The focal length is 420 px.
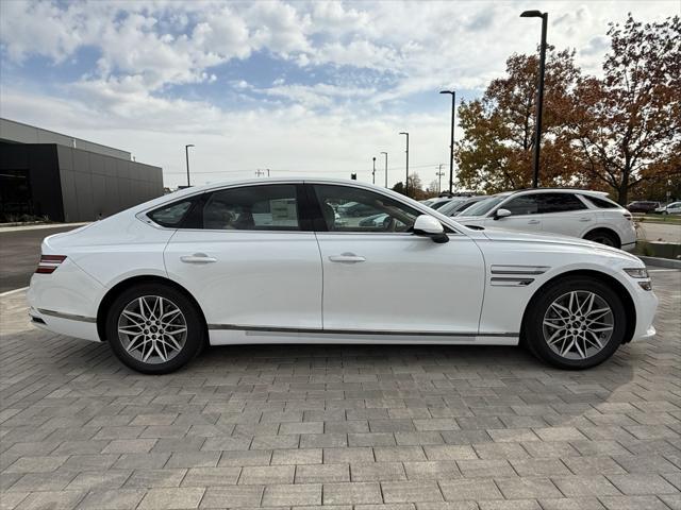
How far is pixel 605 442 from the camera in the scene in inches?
101

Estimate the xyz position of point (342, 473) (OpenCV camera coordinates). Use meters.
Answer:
(0.01, 1.20, 2.31)

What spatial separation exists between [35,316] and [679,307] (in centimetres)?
738

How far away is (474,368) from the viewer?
145 inches

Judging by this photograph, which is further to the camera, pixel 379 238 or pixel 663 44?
pixel 663 44

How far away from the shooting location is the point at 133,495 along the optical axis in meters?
2.16

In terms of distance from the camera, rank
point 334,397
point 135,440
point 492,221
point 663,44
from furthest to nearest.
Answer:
1. point 663,44
2. point 492,221
3. point 334,397
4. point 135,440

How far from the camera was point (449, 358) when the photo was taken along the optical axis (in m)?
3.89

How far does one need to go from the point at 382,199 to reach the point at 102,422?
267 cm

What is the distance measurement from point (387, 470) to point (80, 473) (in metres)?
1.70

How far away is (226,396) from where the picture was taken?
3.20 m

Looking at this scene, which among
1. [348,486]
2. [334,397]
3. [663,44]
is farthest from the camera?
[663,44]

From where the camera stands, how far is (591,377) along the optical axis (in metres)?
3.46

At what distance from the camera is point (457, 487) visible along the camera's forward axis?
219 cm

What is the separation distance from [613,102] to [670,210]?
46.9 meters

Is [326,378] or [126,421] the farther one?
[326,378]

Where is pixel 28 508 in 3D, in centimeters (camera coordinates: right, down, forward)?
(-153, 124, 207)

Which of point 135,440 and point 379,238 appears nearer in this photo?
point 135,440

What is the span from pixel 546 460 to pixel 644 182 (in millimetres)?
13674

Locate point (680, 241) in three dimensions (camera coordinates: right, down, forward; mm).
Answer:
(12098, -473, 15016)

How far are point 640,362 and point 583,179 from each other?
38.3 feet

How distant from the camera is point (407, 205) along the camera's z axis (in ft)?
11.8

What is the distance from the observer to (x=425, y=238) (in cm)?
350
